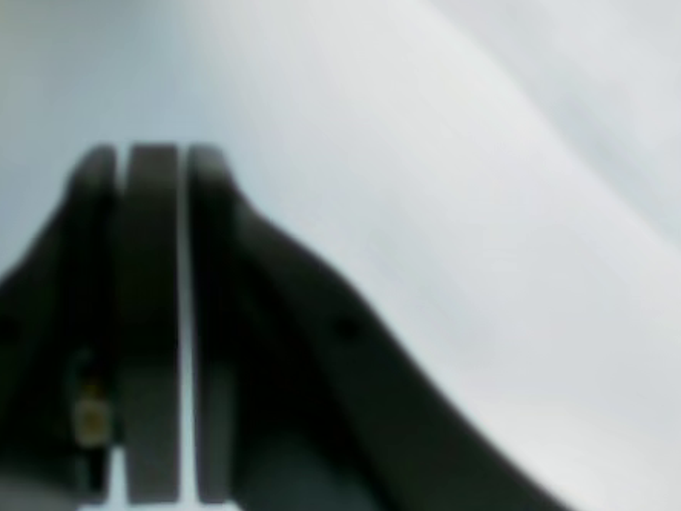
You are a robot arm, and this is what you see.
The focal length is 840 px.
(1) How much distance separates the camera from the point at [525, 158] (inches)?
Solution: ~5.8 inches.
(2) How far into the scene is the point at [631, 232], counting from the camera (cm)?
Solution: ~14.7 centimeters.
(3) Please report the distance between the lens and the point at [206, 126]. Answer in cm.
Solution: ~14.5 centimeters.
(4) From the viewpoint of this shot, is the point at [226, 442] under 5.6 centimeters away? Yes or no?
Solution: No.
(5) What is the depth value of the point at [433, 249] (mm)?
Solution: ~147 millimeters.
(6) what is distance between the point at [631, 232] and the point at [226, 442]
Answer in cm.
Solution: ~8.2 centimeters.
